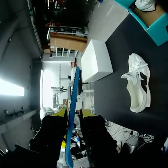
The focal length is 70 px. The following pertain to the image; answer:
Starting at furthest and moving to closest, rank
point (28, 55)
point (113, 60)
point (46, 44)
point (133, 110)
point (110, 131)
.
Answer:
1. point (46, 44)
2. point (28, 55)
3. point (110, 131)
4. point (113, 60)
5. point (133, 110)

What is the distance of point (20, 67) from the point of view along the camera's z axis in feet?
8.696

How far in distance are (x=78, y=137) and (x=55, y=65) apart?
448.8cm

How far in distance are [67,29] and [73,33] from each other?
12.42 inches

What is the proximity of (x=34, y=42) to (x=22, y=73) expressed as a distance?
1860mm

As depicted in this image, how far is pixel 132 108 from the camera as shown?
25.6 cm

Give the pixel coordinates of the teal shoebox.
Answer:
[157, 24]

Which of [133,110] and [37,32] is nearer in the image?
[133,110]

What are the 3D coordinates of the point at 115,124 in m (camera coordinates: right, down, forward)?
(0.753, 0.915, 1.426)

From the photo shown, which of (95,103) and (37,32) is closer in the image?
(95,103)

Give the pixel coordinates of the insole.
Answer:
(74, 94)

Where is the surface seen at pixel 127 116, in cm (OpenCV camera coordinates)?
(29.2, 21.1, 38.4)

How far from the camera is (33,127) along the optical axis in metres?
3.601

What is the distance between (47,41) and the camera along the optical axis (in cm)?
388.7

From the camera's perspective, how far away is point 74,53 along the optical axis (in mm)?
4822

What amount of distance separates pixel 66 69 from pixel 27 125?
449.3 cm

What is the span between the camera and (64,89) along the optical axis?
5.739 feet

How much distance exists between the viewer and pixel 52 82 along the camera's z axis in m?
4.533

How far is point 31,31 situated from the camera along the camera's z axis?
2242 millimetres
